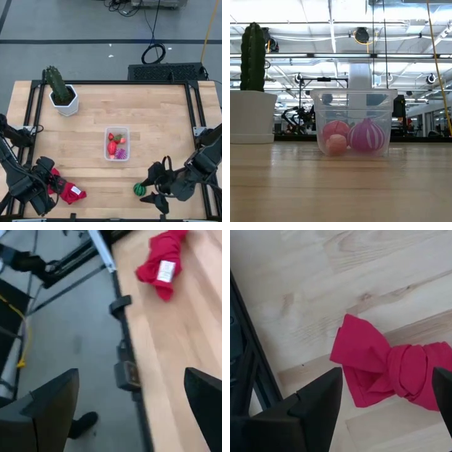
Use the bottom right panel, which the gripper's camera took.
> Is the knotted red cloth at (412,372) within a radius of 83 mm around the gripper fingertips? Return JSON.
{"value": false}
